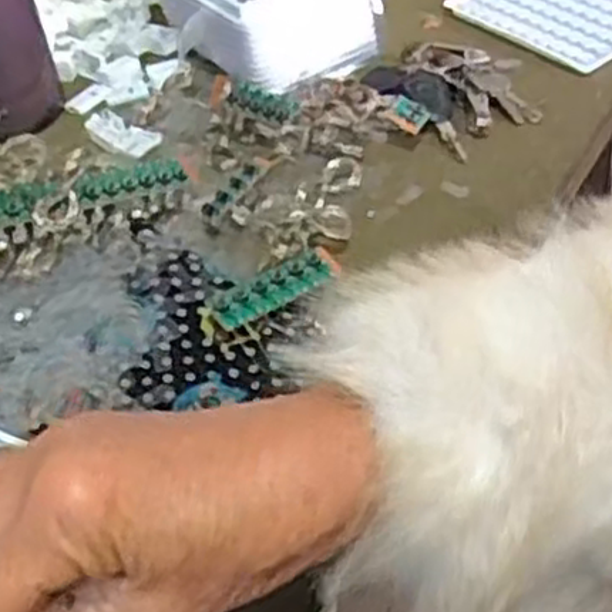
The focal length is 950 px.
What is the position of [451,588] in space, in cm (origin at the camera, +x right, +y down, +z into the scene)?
(4.3, 8.2, 28.5)

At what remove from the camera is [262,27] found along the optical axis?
0.561m

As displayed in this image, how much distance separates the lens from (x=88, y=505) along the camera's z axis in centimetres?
26.3

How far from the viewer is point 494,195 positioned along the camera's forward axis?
19.81 inches

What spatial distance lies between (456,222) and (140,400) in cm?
18.5

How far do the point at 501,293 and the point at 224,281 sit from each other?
205mm

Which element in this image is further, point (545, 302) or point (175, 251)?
point (175, 251)

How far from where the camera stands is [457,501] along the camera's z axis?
27.6 centimetres

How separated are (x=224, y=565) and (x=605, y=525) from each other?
111 mm

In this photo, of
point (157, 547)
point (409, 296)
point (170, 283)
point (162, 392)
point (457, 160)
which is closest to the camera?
point (157, 547)

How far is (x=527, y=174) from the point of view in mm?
515

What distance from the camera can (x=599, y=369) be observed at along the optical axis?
11.19 inches

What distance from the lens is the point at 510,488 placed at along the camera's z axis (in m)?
0.278

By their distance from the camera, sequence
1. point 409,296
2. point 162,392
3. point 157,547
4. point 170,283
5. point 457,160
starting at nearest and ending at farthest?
1. point 157,547
2. point 409,296
3. point 162,392
4. point 170,283
5. point 457,160

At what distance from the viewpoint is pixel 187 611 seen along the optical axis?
0.280 metres

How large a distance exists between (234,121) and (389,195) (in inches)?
4.27

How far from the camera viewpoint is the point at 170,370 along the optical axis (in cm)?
44.0

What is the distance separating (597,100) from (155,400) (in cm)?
31.1

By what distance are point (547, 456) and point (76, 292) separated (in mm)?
270

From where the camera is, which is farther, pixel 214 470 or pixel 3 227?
pixel 3 227

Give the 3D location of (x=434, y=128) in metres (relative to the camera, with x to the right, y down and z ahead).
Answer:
(0.074, -0.101, 0.535)

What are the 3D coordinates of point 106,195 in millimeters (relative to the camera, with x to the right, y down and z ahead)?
(-100, -57, 493)

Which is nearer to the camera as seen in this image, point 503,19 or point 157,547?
point 157,547
